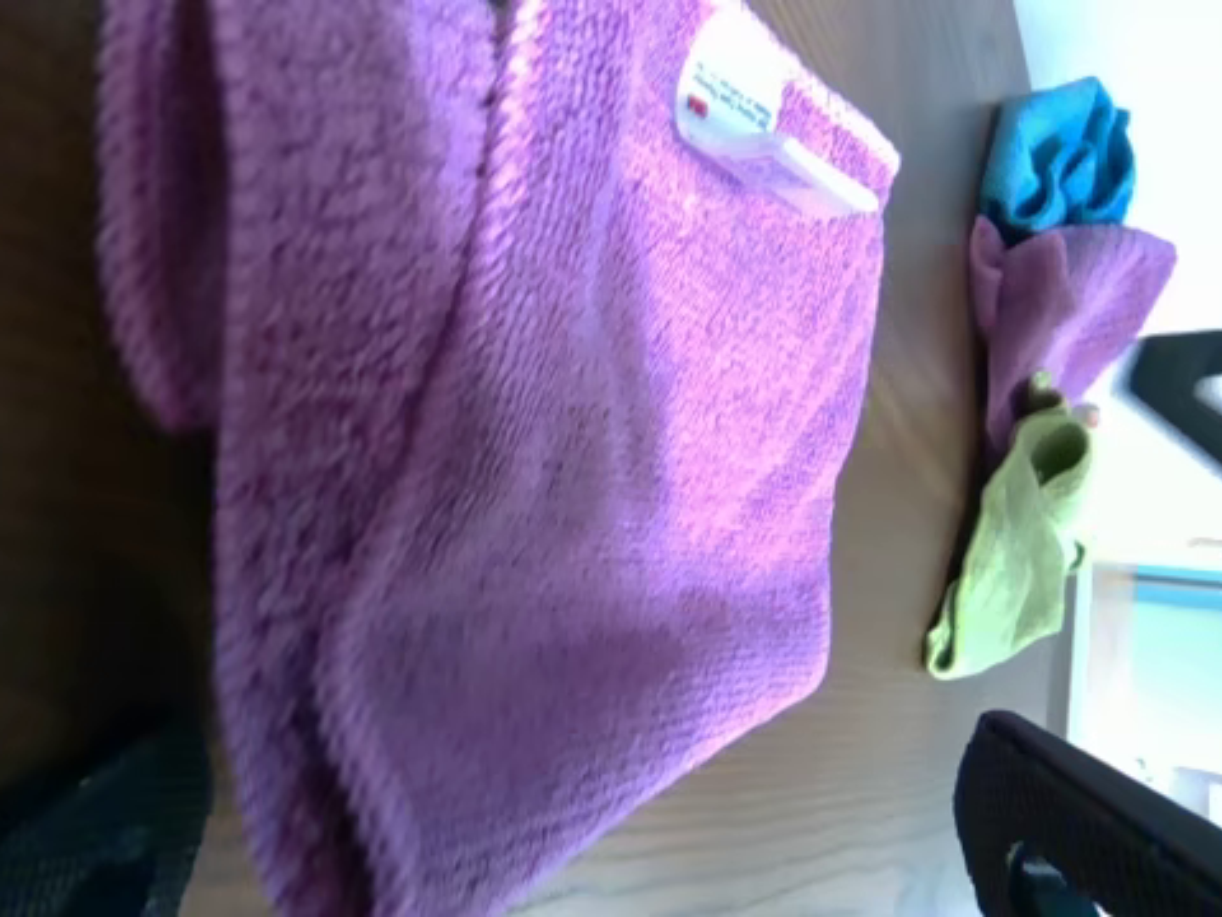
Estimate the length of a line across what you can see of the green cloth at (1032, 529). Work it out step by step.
True size ≈ 15.6 cm
Opposite edges: (978, 671), (1075, 419)
Apparent size = √((1075 - 978)² + (671 - 419)²) = 270 px
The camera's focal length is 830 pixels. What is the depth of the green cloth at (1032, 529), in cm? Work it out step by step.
Depth = focal length · true size / apparent size = 830 · 15.6 / 270 = 48.0 cm
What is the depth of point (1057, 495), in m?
0.483
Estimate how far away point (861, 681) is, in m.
0.312
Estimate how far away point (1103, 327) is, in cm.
51.6
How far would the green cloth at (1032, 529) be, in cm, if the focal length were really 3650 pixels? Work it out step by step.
Depth = focal length · true size / apparent size = 3650 · 15.6 / 270 = 210.9 cm
